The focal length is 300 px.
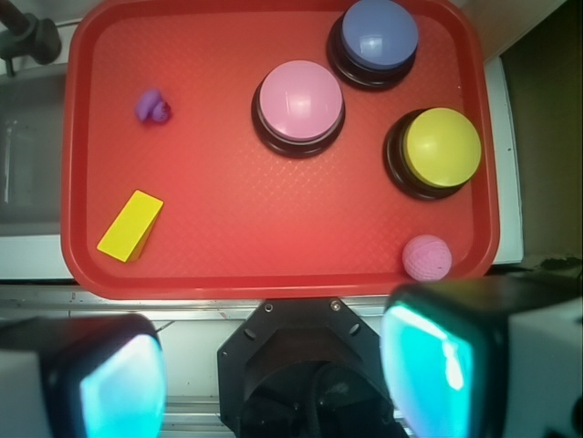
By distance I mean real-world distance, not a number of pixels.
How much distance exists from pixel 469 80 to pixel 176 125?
30.8 cm

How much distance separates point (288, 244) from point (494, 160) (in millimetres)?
225

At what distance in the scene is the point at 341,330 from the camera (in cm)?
27.4

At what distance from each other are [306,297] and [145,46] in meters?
0.307

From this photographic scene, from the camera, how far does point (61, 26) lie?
1.020 ft

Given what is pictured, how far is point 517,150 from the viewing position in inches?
12.44

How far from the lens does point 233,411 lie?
0.845 ft

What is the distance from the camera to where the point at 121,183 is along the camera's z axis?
0.971ft

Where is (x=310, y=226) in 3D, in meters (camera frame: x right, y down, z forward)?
(0.033, 0.003, 0.298)

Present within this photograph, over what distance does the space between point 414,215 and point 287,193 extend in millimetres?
129

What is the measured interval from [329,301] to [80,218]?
25.4 cm

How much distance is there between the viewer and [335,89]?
0.897 feet

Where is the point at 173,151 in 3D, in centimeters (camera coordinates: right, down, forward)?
(-10.4, -7.2, 29.9)

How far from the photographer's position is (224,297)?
278 mm

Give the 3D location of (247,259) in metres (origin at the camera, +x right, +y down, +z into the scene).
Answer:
(-0.029, 0.035, 0.295)

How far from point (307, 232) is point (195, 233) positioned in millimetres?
110

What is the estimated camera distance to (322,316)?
27.6cm

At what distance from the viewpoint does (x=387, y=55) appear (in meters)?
0.276
